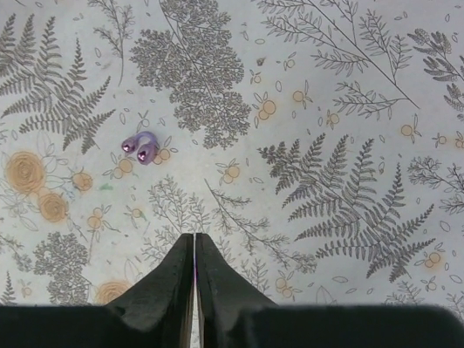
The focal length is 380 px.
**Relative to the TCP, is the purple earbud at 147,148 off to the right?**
no

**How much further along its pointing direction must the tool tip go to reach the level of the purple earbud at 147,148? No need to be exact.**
It's 0.16 metres.

